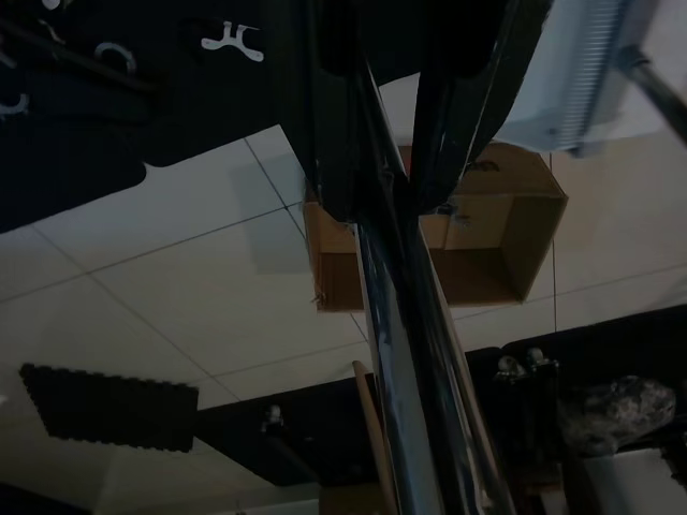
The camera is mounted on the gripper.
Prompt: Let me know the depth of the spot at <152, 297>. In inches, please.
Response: ~39.7 inches.

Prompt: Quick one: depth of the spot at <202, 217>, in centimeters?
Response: ~85.4 centimeters.

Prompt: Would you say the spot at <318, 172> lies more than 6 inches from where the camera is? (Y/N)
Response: N.

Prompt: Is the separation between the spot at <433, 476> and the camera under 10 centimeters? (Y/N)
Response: Y.

